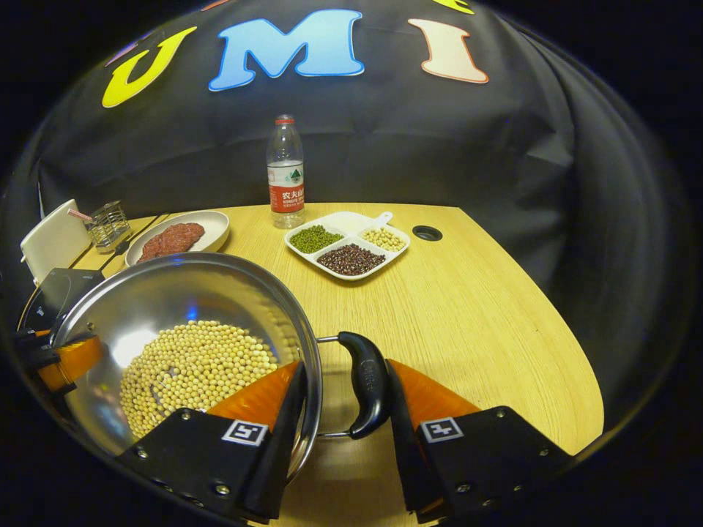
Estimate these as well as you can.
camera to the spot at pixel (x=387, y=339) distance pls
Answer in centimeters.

22.0 cm.

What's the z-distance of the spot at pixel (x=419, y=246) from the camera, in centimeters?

37.1 cm.

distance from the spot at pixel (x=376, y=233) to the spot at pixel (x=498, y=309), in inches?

9.0 in.

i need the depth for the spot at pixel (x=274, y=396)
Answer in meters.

0.095 m.

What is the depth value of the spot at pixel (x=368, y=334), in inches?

8.9 in.

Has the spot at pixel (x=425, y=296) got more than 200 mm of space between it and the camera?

Yes.

